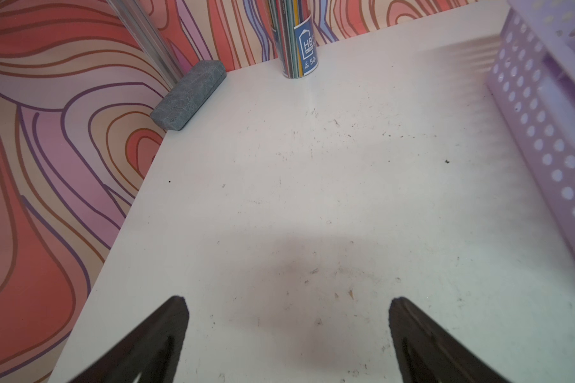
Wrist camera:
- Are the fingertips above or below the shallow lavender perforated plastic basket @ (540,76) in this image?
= below
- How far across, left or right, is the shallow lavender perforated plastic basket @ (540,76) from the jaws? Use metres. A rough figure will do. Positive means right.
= +0.20
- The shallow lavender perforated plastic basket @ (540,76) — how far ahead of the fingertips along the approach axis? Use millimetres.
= 128
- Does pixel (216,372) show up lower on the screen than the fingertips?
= yes
